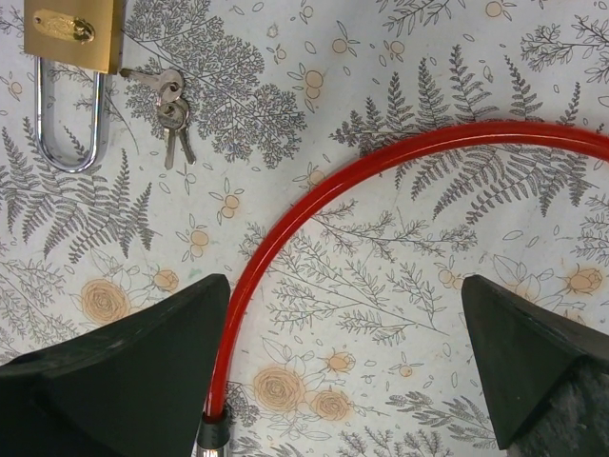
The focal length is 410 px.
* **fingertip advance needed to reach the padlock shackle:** 13.4 cm
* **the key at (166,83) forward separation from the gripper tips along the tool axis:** 15.5 cm
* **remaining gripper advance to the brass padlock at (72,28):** 16.9 cm
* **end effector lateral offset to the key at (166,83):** 11.3 cm left
